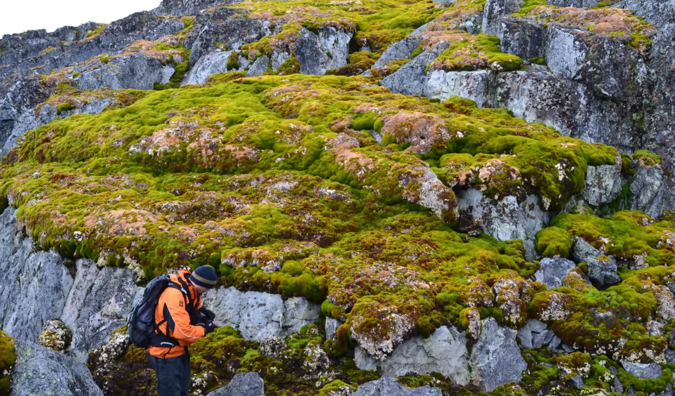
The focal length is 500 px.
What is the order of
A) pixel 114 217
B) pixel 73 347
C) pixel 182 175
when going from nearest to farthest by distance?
1. pixel 73 347
2. pixel 114 217
3. pixel 182 175

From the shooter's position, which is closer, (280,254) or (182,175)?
(280,254)

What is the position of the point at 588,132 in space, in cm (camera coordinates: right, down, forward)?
(1406, -365, 2794)

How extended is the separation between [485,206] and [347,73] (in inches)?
940

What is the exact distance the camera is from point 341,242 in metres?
18.9

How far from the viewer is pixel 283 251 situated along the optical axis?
1788 cm

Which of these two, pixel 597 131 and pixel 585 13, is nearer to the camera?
pixel 597 131

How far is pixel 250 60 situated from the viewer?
1658 inches

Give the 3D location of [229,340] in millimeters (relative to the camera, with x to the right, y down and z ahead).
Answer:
(-3331, 4384, 15289)

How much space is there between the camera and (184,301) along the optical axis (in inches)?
424

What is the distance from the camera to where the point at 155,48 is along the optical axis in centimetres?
4988

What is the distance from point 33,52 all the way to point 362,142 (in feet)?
246

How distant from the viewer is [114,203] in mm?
21125

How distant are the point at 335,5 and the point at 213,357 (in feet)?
168

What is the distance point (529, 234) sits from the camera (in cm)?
2088

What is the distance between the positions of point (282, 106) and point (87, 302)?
54.3 feet

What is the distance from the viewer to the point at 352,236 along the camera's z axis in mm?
19391

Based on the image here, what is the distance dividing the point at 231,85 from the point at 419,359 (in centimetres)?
2562

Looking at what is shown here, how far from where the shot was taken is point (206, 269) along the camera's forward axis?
35.8 ft

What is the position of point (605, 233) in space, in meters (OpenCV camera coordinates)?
(11.18, 1.49, 20.78)

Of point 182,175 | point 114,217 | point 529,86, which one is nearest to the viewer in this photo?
point 114,217

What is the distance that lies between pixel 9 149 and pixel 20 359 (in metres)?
30.1

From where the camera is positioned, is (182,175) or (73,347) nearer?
(73,347)
